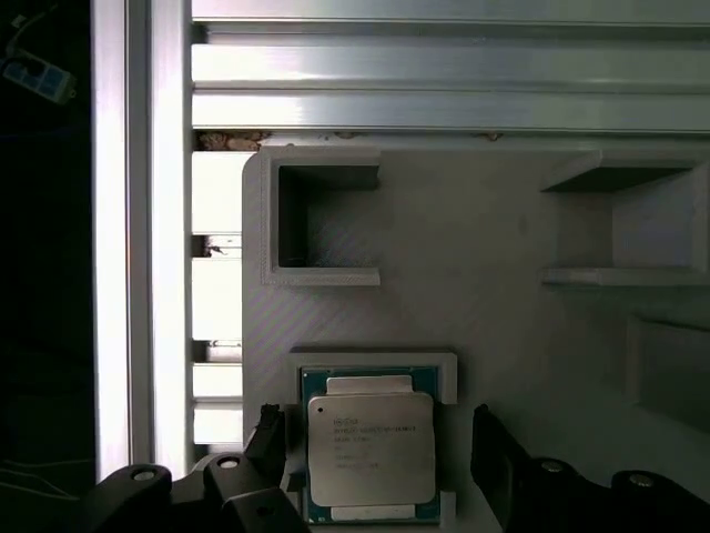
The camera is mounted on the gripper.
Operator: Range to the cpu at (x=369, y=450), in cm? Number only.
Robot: 14.6
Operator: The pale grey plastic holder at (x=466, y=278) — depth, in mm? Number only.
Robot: 160
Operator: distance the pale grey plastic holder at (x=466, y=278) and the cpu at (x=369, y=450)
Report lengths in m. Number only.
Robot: 0.069
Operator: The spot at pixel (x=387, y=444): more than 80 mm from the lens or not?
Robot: Yep.
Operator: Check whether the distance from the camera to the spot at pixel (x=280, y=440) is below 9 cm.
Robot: Nope.
